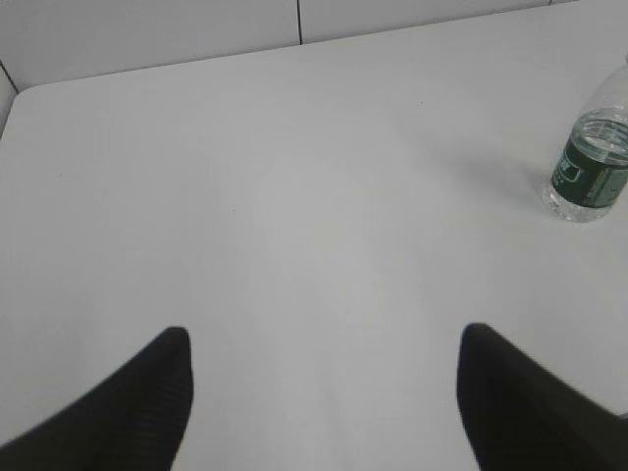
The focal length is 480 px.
The bottle — left of the gripper or not?
nope
How far forward, along the gripper's axis, is the bottle from the tips of the jaws (inches)? Say it as you would aloud.
eleven inches
